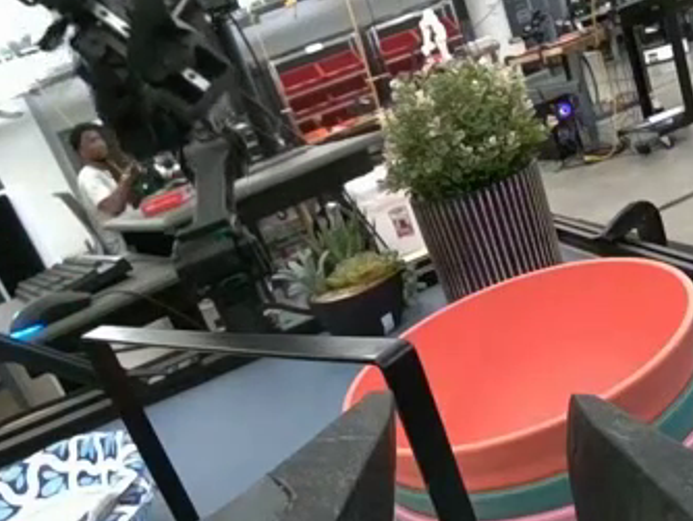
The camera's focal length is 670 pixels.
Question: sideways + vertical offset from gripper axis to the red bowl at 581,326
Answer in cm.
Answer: The in-plane displacement from the gripper axis to the red bowl at 581,326 amounts to 6.8 cm to the right and 6.9 cm down.

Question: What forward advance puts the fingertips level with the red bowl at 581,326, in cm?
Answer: Projected onto the approach axis, the distance from the fingertips to the red bowl at 581,326 comes to 20.9 cm.

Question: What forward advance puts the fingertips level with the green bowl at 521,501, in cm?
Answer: Projected onto the approach axis, the distance from the fingertips to the green bowl at 521,501 comes to 8.9 cm.

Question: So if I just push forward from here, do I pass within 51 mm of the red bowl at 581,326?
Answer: nope

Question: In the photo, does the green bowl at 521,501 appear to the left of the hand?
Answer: nope

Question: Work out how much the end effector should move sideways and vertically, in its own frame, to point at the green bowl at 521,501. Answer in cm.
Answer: The alignment correction needed for the green bowl at 521,501 in gripper coordinates is 2.3 cm to the right and 8.2 cm down.

